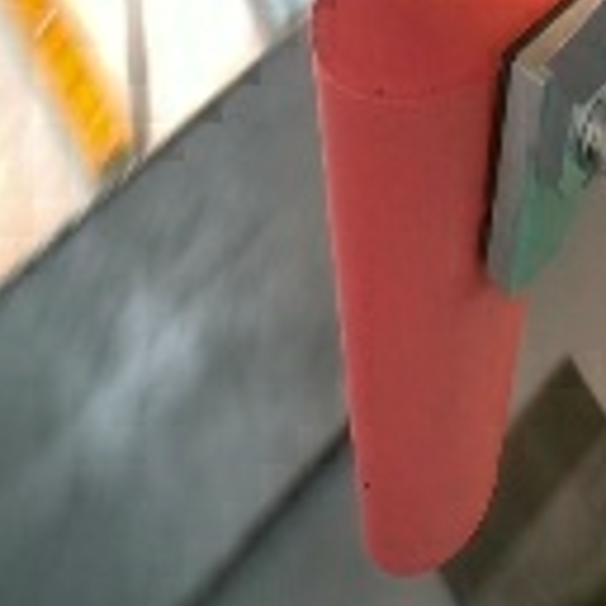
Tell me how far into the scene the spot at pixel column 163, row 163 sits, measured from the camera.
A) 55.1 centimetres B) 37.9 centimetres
A)
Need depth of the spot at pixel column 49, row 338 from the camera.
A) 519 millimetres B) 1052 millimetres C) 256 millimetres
A)
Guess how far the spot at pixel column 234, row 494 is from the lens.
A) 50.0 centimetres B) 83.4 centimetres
A)
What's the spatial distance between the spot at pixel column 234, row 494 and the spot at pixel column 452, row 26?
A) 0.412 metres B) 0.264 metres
A)
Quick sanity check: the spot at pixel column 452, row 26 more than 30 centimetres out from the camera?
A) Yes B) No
B)
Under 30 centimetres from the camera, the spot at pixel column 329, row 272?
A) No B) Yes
A)
